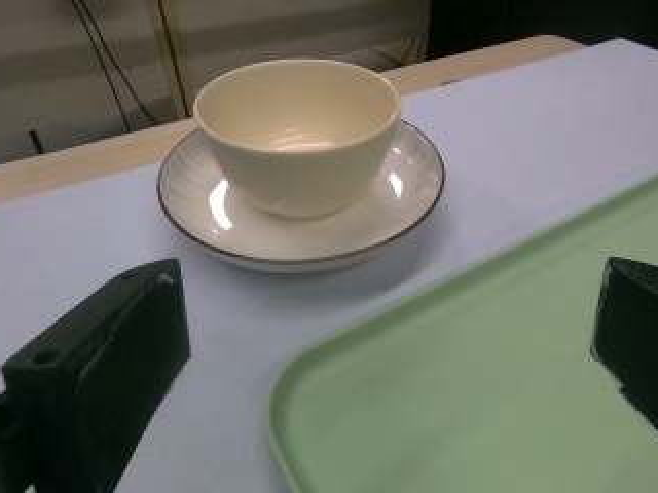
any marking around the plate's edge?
Yes, a thin dark line runs around its rim.
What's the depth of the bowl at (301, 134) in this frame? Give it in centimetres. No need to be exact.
33 cm.
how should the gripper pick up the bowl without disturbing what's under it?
Pinch it gently by the rim and lift straight up so the plate stays put.
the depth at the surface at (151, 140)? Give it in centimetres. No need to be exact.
42 cm.
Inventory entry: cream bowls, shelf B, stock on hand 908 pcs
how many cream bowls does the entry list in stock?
908 pcs
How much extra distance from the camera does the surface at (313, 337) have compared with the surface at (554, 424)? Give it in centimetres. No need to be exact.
4 cm.
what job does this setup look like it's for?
It looks like a tableware pick-and-place job, possibly moving the bowl or plate onto the green tray.
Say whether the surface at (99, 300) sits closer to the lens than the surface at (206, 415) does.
Yes.
